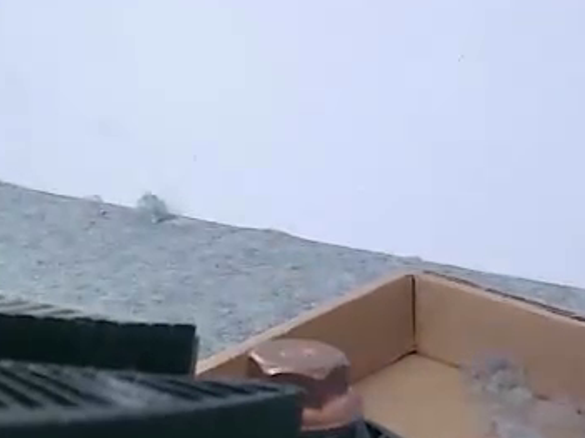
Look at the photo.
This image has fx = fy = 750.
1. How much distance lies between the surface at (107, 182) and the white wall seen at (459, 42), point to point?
That's roughly 29.6 cm.
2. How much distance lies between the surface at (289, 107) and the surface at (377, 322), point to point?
That's roughly 21.0 cm.
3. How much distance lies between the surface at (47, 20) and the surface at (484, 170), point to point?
That's roughly 33.8 cm.
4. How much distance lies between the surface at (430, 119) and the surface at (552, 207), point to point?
That's roughly 8.8 cm.
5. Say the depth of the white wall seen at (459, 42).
43.2 cm from the camera.
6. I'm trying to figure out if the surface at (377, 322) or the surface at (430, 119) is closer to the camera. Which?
The surface at (377, 322) is closer.
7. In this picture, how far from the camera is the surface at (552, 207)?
43.4 cm, roughly.
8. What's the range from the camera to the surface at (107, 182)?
Its depth is about 59.3 cm.
